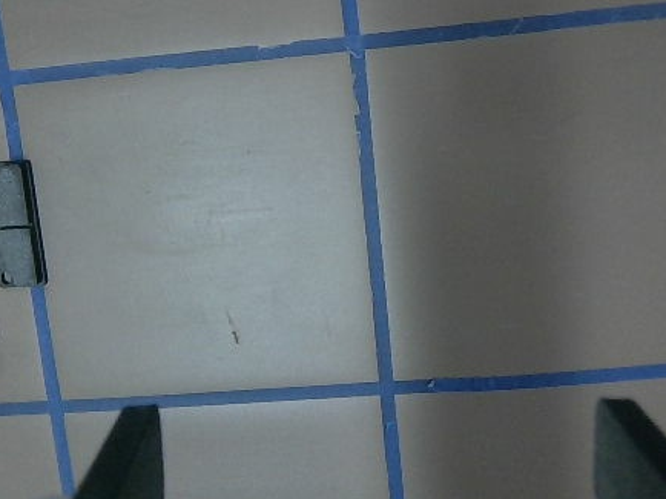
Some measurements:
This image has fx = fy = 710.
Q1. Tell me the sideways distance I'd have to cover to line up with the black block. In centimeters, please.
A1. Left: 22.5 cm

